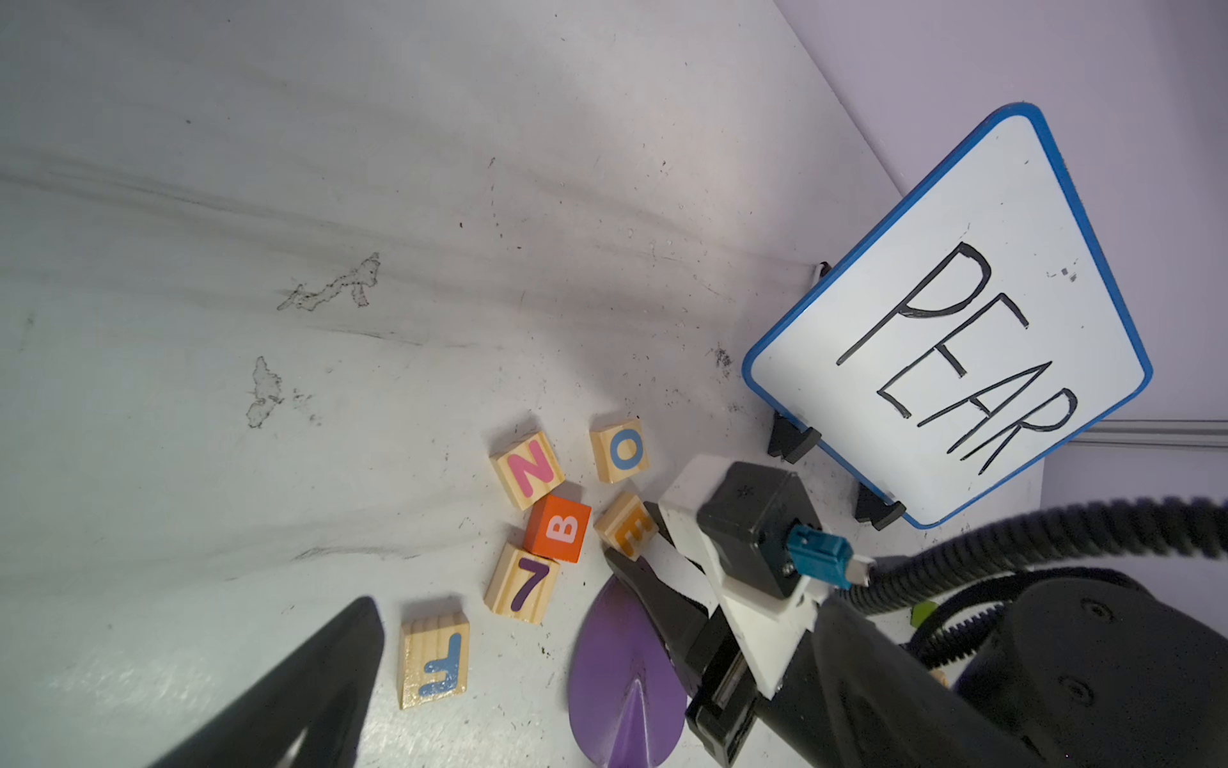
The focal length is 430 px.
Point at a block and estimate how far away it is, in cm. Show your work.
Location: (556, 532)
Edges: (529, 521), (585, 535)
Apparent size = sqrt((585 - 529)^2 + (535 - 521)^2) = 58 px
True size: about 3.2 cm
Distance = focal length * true size / apparent size = 430 * 3.2 / 58 = 23.7 cm
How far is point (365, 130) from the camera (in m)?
0.21
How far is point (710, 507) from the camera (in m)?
0.16
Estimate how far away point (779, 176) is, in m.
0.38
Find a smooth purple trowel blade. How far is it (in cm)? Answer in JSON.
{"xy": [624, 689], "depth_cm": 23.9}
